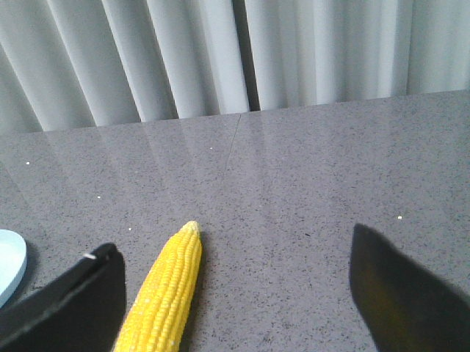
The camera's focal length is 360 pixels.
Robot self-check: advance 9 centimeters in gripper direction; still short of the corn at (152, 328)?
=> yes
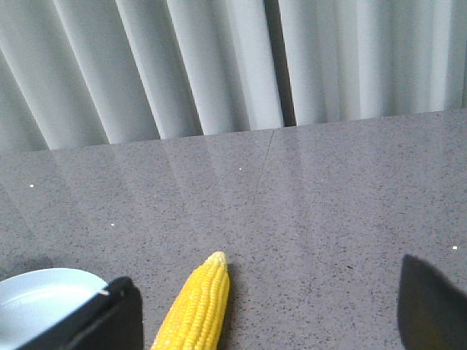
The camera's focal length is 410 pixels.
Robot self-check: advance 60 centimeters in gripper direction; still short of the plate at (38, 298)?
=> no
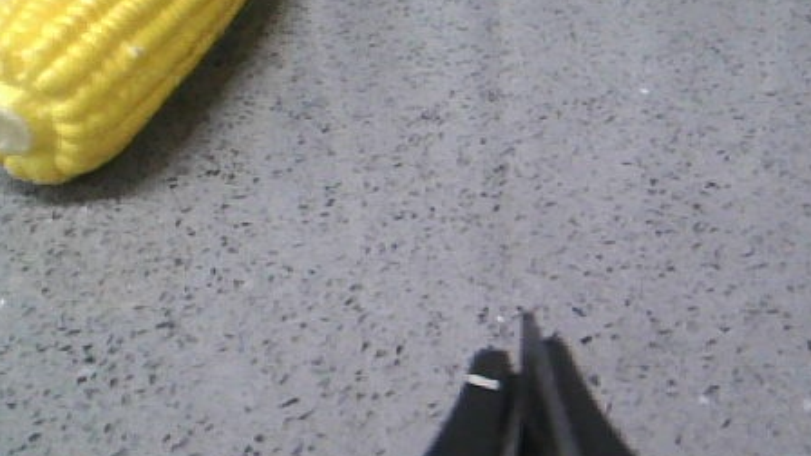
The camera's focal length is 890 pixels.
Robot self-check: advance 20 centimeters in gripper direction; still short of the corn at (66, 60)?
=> no
